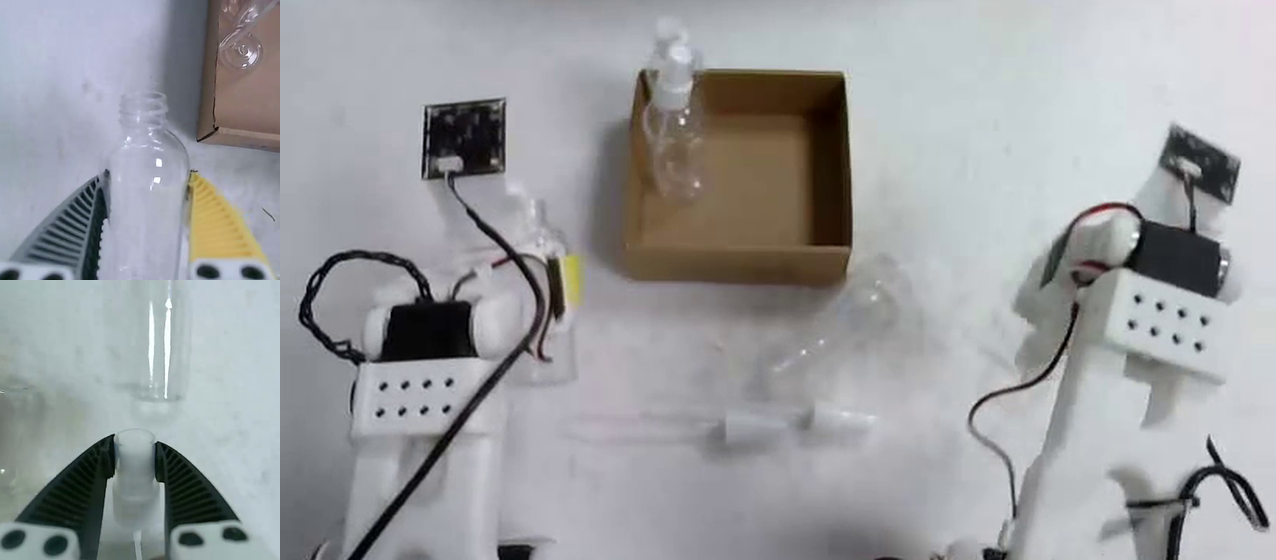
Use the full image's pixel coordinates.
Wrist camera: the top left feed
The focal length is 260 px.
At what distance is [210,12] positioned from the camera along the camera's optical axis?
226mm

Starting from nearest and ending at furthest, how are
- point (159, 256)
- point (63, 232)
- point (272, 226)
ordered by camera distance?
1. point (63, 232)
2. point (159, 256)
3. point (272, 226)

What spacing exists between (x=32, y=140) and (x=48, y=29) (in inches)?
3.86

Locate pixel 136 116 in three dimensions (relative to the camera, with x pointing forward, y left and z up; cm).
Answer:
(11.7, 0.1, 1.0)

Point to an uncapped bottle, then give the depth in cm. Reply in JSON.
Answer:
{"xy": [144, 146], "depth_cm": 11.9}

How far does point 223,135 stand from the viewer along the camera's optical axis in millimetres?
175

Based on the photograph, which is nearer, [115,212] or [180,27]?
[115,212]

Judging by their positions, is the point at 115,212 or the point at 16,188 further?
the point at 16,188

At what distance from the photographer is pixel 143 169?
0.116 m

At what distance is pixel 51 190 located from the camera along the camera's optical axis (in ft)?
0.698

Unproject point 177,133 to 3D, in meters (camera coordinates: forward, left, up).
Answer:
(0.218, -0.031, 0.005)

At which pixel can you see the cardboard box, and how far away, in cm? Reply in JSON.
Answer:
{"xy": [209, 69], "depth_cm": 20.8}

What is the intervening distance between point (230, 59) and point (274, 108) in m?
0.055

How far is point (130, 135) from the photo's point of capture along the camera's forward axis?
0.391 feet

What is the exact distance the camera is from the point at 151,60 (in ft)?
0.746

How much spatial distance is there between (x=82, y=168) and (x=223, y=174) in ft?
0.375

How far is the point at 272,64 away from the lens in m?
0.227

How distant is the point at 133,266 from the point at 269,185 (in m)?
0.139

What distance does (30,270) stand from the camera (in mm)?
73
